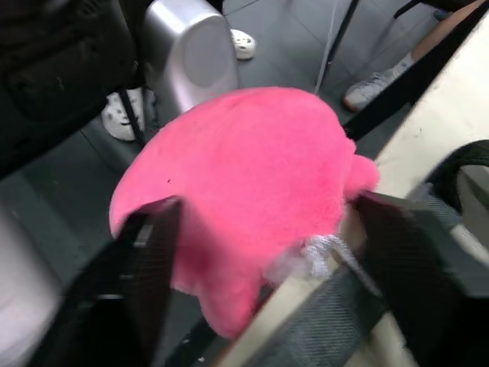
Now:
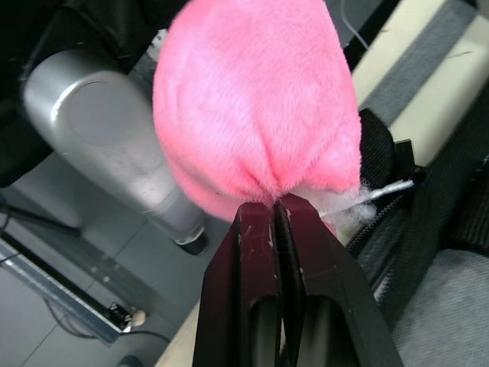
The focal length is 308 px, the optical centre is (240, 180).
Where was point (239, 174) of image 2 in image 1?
moved
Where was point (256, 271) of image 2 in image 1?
on the gripper
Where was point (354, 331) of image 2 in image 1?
on the gripper
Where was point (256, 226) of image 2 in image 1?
on the gripper
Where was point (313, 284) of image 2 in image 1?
on the gripper
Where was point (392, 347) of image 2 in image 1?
on the gripper
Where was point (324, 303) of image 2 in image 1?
on the gripper
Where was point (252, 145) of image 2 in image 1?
moved
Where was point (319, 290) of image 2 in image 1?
on the gripper
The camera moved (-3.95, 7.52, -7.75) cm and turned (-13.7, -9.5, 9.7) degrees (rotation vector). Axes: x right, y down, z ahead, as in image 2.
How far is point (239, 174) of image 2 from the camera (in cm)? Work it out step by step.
Same point in image 1: it moved, so can't triangulate
Estimated depth ≈ 8.8 cm
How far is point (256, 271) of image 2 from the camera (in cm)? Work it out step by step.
Same point in image 1: it moves with the camera, so can't triangulate
Estimated depth ≈ 6.2 cm
